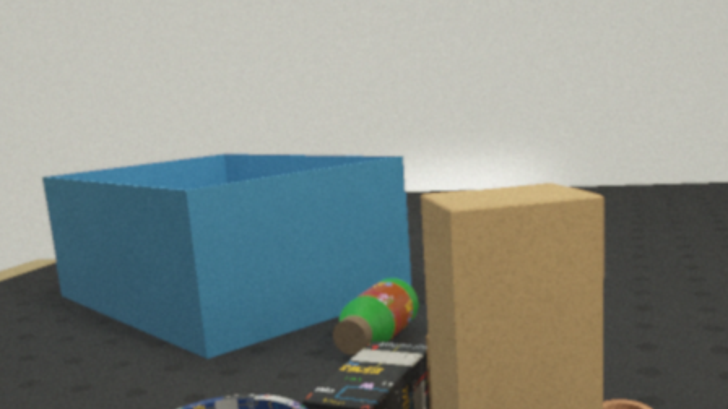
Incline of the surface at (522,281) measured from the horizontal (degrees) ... 90 degrees
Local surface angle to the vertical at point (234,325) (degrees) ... 0 degrees
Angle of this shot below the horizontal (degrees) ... 8 degrees
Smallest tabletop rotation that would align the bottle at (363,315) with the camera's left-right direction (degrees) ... 67 degrees
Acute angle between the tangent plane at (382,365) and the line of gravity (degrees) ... 90 degrees
